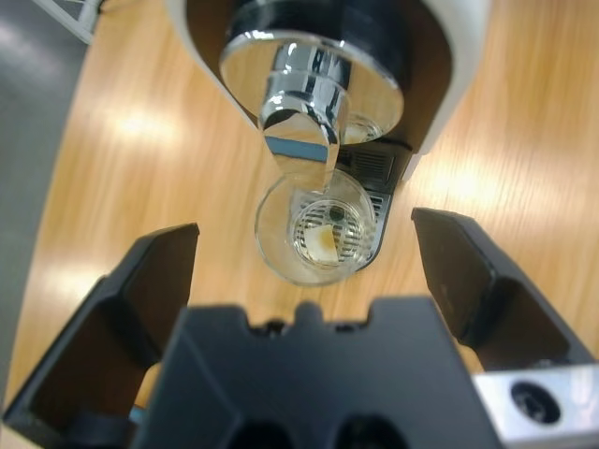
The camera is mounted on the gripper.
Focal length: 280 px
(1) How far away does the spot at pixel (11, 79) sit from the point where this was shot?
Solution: 142.7 centimetres
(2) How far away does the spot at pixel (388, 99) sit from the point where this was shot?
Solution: 9.3 centimetres
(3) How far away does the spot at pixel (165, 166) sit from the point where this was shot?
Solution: 31.1 centimetres
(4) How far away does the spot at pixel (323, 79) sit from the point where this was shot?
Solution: 8.5 centimetres
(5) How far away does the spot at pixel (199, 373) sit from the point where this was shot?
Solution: 4.6 centimetres
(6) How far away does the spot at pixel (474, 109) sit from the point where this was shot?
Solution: 24.8 centimetres
